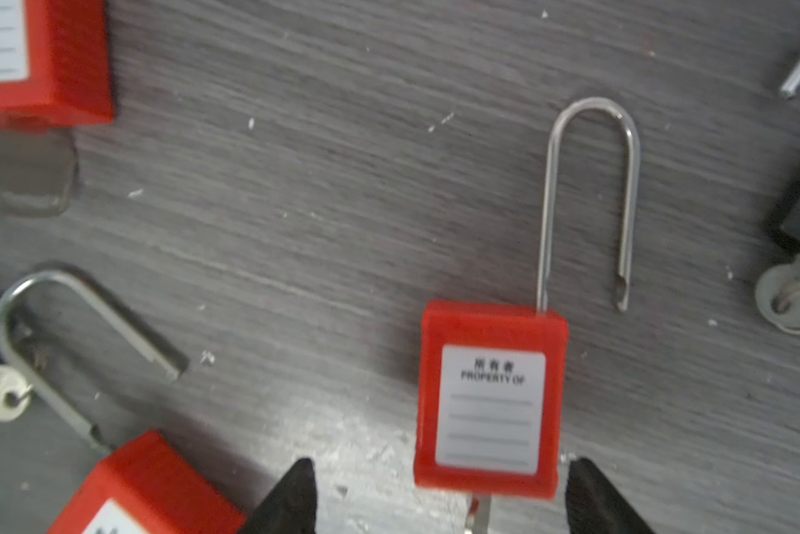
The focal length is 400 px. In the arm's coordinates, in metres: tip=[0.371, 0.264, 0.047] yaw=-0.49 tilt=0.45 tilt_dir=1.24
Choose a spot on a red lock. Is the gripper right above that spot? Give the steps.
Red lock: at (490, 402)
Spot straight below the gripper: (445, 449)
Offset right in the picture ≈ 0.012 m
Offset up in the picture ≈ 0.011 m
Picture right, in the arm's axes = (cos(yaw), sin(yaw)) = (cos(-0.49), sin(-0.49)) = (0.882, -0.471)
Picture up, in the arm's axes = (-sin(yaw), cos(yaw)) = (0.471, 0.882)
Move = offset right · picture right + offset up · picture up = 0.012 · (0.882, -0.471) + 0.011 · (0.471, 0.882) = (0.016, 0.004) m
Target = tip + move = (0.371, 0.264) + (0.016, 0.004) = (0.387, 0.268) m
Distance to move = √(0.016² + 0.004²) = 0.016 m
Lined up (within 0.02 m)? 0.016 < 0.02, so yes
